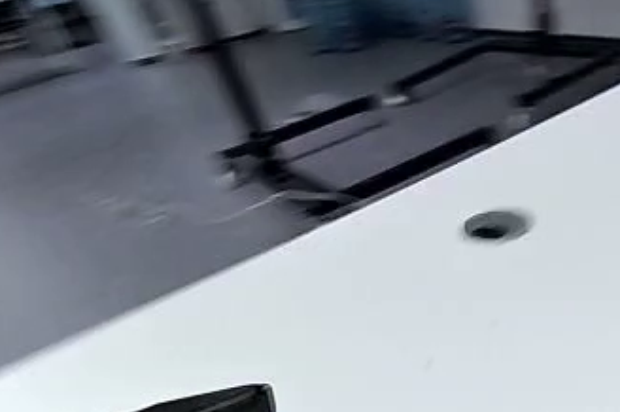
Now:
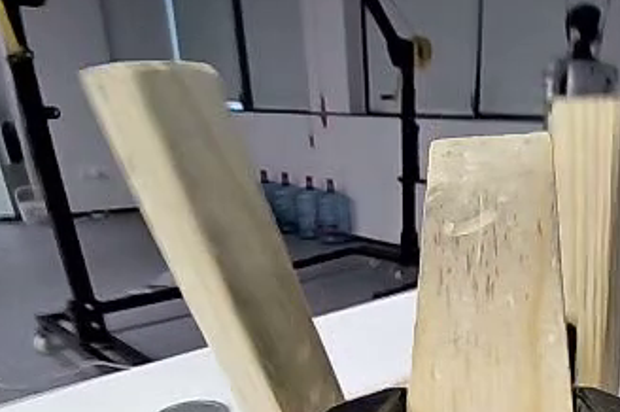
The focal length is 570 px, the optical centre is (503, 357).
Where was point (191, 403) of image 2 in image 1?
[488, 213]
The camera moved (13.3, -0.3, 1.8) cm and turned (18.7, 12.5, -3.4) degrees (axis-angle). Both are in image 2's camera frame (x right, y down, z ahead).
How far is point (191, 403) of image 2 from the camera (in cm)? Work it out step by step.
In image 1: (488, 213)
Lens distortion: small
Without the rotation = (488, 213) rotated by (-18.7, -12.5, 3.4) degrees = (365, 397)
Parallax in x = 365 - 191 = 174 px
Pixels from centre = 365 - 503 = -138 px
Depth = (focal length · move right - pixels from centre · move ahead) / parallax = (570 · 13.3 - (-138) · 1.8) / 174 = (7581 - (-248.4)) / 174 = 7829.4 / 174 = 45.0 cm
